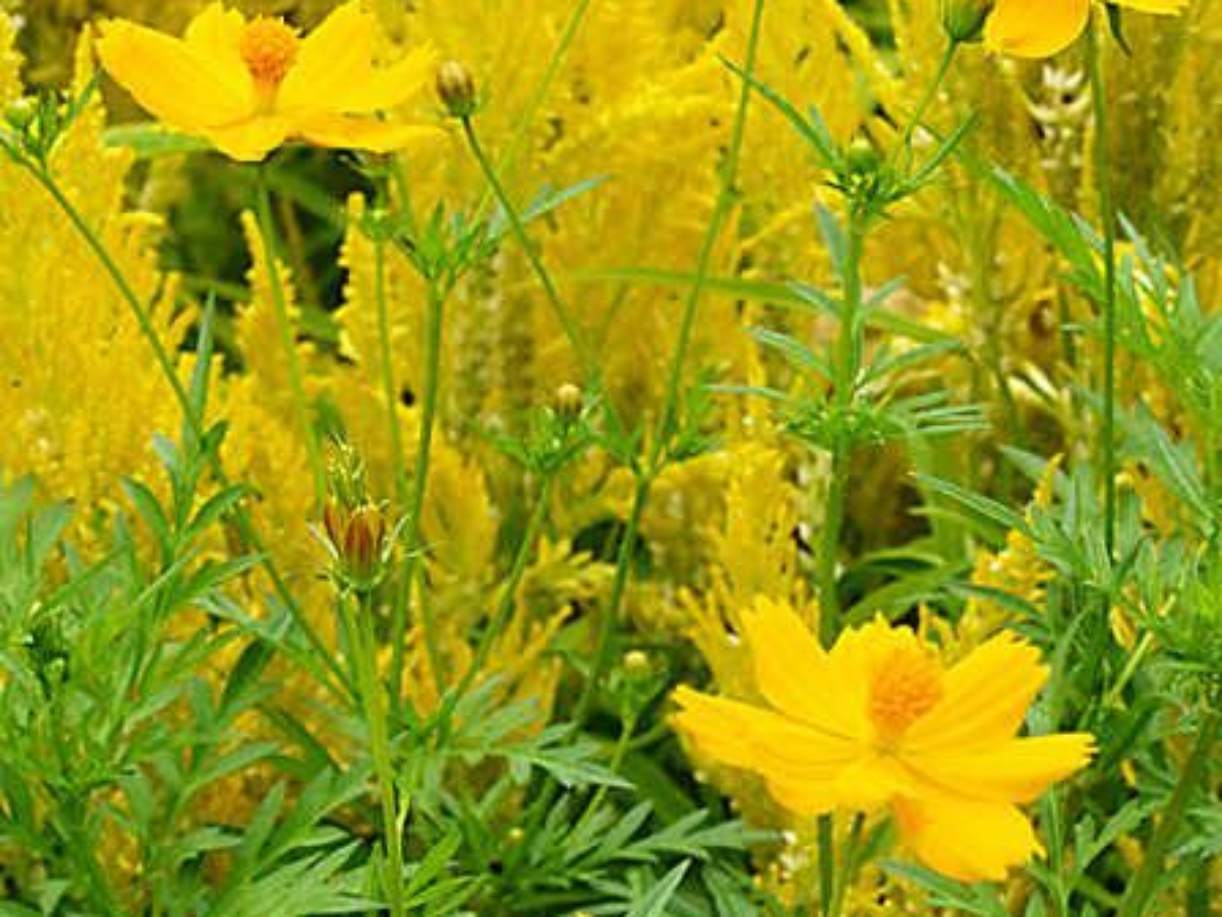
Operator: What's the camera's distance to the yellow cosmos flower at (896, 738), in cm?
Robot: 54.5 cm
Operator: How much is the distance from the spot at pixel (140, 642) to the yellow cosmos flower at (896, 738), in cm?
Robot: 16.1 cm
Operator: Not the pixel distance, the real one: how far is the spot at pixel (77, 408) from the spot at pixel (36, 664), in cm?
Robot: 13.6 cm
